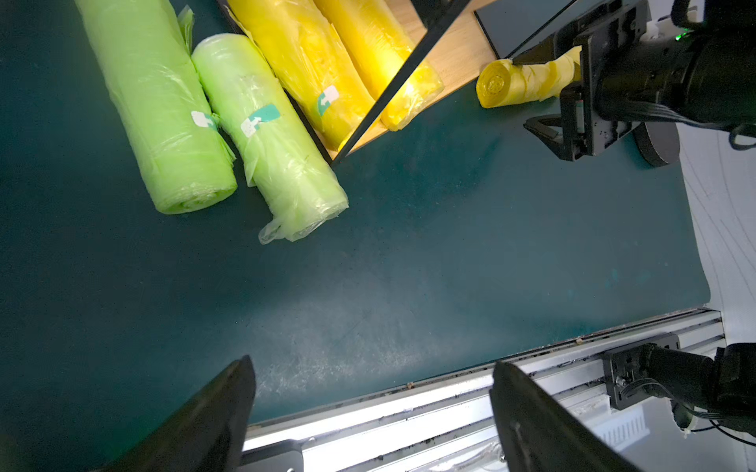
gripper aim correction toward the label at <266, 113> (centimeters; use signs: + is right and down) = (-7.4, -7.1)
gripper aim correction toward the yellow roll at <379, 45> (centimeters; use signs: + is right and down) = (0.4, -11.4)
gripper aim correction toward the green roll at <185, 156> (centimeters; positive means right and down) = (-11.5, -5.1)
camera depth of the yellow roll at <379, 45> (centimeters) = 21.0
TCP to the green roll at <185, 156> along tool axis (centimeters) = 10.0
TCP to the label at <266, 113> along tool axis (centimeters) = 13.3
